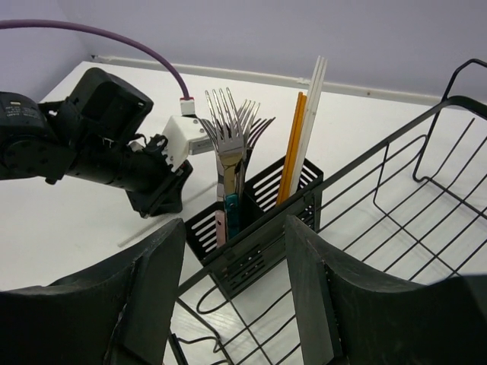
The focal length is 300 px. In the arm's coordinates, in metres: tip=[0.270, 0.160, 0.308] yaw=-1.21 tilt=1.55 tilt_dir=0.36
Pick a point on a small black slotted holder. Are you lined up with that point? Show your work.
Small black slotted holder: at (237, 264)
Going straight down, the gripper lands at: (274, 343)
Offset right in the picture ≈ -0.026 m
Offset up in the picture ≈ 0.053 m
Picture right, in the arm's axes = (cos(yaw), sin(yaw)) = (cos(-1.21), sin(-1.21)) = (0.353, -0.936)
Picture up, in the arm's axes = (-sin(yaw), cos(yaw)) = (0.936, 0.353)
Move = offset right × picture right + offset up × picture up = -0.026 × (0.353, -0.936) + 0.053 × (0.936, 0.353) = (0.040, 0.043) m
New position = tip + move = (0.270, 0.160) + (0.040, 0.043) = (0.310, 0.203) m
Length of the move = √(0.040² + 0.043²) = 0.059 m
Lined up (within 0.02 m)? 0.059 ≥ 0.02, so no
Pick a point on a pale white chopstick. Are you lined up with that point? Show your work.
Pale white chopstick: at (315, 89)
Going straight down, the gripper lands at: (274, 343)
Offset right in the picture ≈ 0.069 m
Offset up in the picture ≈ 0.181 m
Picture right, in the arm's axes = (cos(yaw), sin(yaw)) = (cos(-1.21), sin(-1.21)) = (0.353, -0.936)
Picture up, in the arm's axes = (-sin(yaw), cos(yaw)) = (0.936, 0.353)
Move = offset right × picture right + offset up × picture up = 0.069 × (0.353, -0.936) + 0.181 × (0.936, 0.353) = (0.194, -0.001) m
New position = tip + move = (0.270, 0.160) + (0.194, -0.001) = (0.464, 0.159) m
Length of the move = √(0.194² + (-0.001)²) = 0.194 m
Lined up (within 0.02 m)? 0.194 ≥ 0.02, so no
